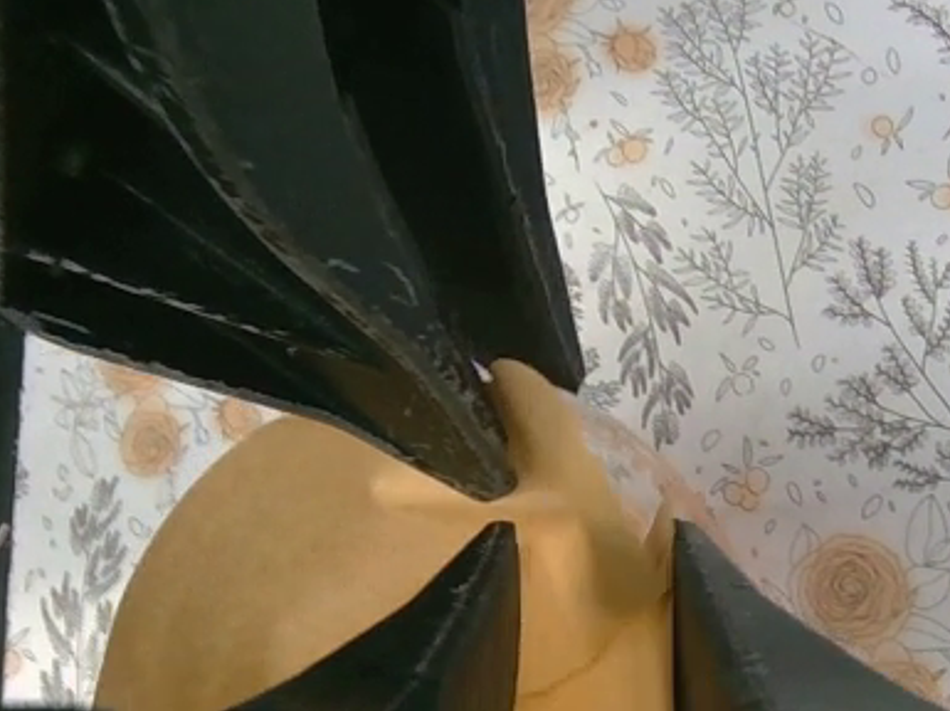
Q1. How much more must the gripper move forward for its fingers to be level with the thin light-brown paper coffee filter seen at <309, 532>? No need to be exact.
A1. roughly 0.01 metres

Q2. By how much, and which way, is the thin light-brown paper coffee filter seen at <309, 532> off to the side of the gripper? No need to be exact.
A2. 0.05 metres left

